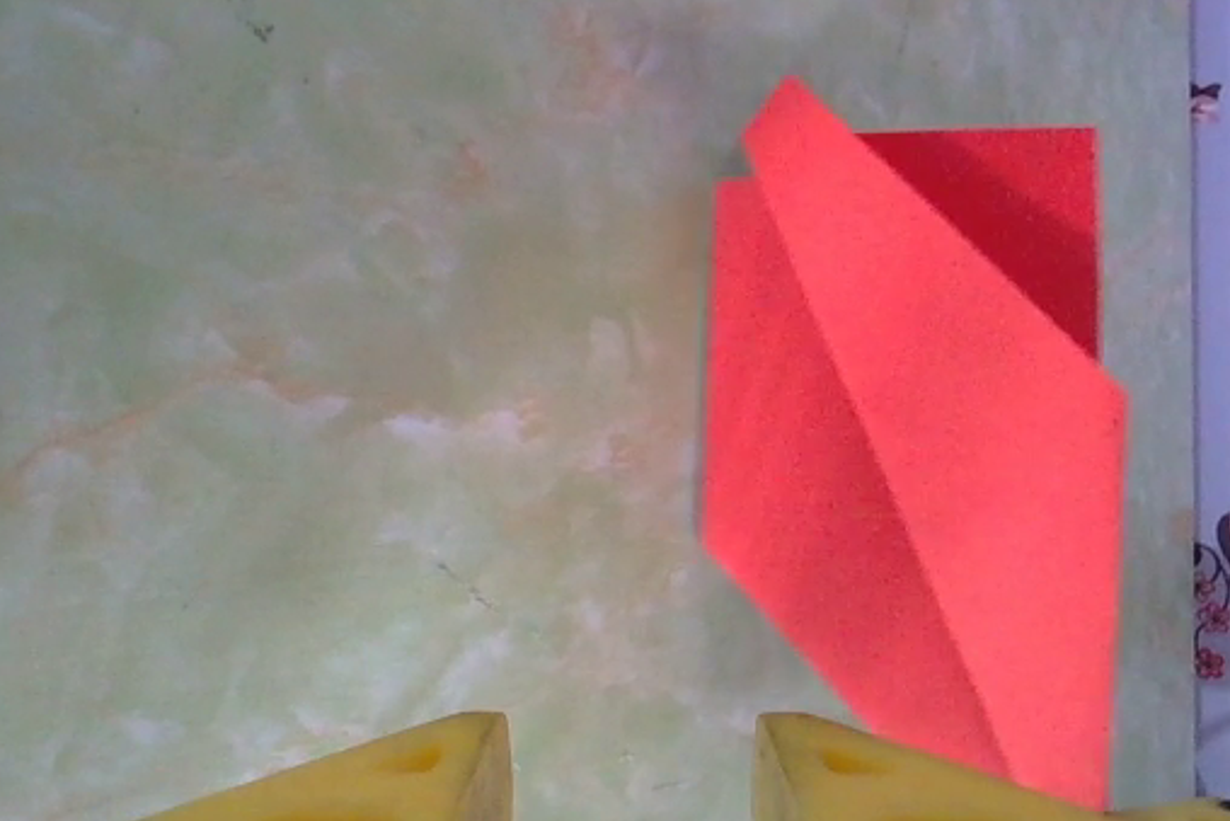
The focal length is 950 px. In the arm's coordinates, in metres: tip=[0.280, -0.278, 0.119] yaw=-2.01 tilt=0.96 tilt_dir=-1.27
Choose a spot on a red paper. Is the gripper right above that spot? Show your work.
Red paper: pixel (918, 415)
Spot straight below the gripper: (205, 595)
Gap right in the picture ≈ 0.126 m
Gap up in the picture ≈ 0.036 m
Picture right, in the arm's axes = (cos(yaw), sin(yaw)) = (cos(-2.01), sin(-2.01)) = (-0.425, -0.905)
Picture up, in the arm's axes = (-sin(yaw), cos(yaw)) = (0.905, -0.425)
Move = gap right × picture right + gap up × picture up = 0.126 × (-0.425, -0.905) + 0.036 × (0.905, -0.425) = (-0.021, -0.129) m
New position = tip + move = (0.280, -0.278) + (-0.021, -0.129) = (0.259, -0.407) m
Length of the move = √((-0.021)² + (-0.129)²) = 0.131 m
Lined up (within 0.02 m)? 0.131 ≥ 0.02, so no
